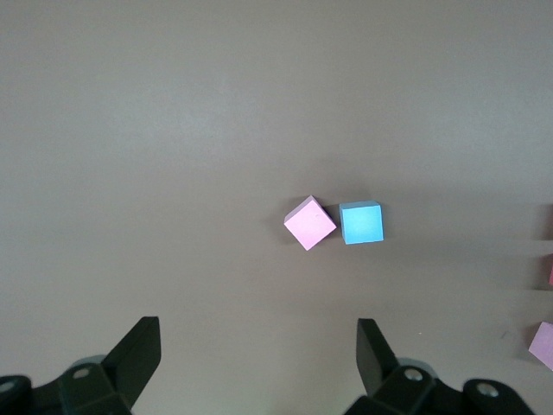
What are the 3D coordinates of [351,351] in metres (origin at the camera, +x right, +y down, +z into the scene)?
(0.140, 0.272, 0.648)

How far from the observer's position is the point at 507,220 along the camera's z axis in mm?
589

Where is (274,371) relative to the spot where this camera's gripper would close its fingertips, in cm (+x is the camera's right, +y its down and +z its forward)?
(0.1, 25.7, 50.0)

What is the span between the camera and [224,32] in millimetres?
558

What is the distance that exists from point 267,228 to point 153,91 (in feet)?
1.027

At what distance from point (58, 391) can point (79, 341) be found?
0.697 metres

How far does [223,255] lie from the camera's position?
626mm

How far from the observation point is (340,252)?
0.614 meters

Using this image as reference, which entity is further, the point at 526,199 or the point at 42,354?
the point at 42,354

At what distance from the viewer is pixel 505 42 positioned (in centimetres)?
54.0

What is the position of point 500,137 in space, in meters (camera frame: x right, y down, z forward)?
(0.378, -0.125, 0.566)

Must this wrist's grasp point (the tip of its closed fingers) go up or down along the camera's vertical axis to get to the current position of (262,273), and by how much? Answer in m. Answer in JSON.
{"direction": "down", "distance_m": 0.055}

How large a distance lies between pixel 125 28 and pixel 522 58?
662 millimetres

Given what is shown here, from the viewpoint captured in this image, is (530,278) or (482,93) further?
(530,278)

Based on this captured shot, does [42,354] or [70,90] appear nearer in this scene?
[70,90]

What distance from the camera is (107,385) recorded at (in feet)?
0.326

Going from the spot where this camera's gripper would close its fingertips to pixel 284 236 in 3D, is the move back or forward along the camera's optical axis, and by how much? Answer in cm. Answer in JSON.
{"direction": "forward", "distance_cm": 45.0}

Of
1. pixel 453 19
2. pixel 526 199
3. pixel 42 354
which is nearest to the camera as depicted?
pixel 453 19

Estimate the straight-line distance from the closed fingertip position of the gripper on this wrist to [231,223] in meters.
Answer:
0.459

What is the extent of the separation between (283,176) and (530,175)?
427mm

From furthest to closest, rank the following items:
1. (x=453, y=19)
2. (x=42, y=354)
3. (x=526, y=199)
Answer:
(x=42, y=354) > (x=526, y=199) > (x=453, y=19)

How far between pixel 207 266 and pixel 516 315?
0.584m

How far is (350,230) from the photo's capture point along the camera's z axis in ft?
1.792

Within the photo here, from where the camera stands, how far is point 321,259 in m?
0.618

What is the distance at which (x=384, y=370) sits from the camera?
114 mm

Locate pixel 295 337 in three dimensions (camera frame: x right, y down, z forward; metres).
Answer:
(0.032, 0.245, 0.649)

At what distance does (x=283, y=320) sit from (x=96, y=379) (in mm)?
567
